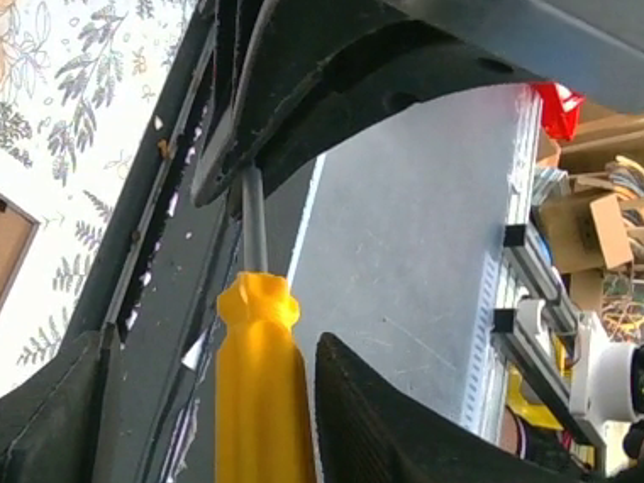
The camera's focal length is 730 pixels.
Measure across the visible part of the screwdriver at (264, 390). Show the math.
True size ≈ 1.7 cm
Edge pixels: (216, 390), (305, 390)
Apparent size = 305 − 216 = 89 px
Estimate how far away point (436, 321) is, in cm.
70.8
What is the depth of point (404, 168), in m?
0.67
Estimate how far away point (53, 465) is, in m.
0.09
